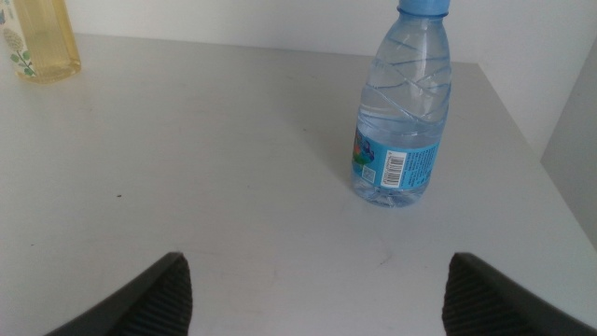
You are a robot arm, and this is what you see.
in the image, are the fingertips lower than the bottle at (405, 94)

Yes.

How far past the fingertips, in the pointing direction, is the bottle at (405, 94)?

18.1 cm.

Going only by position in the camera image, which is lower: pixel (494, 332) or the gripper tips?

Pixel (494, 332).

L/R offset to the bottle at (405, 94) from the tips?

Right: 6.5 cm.

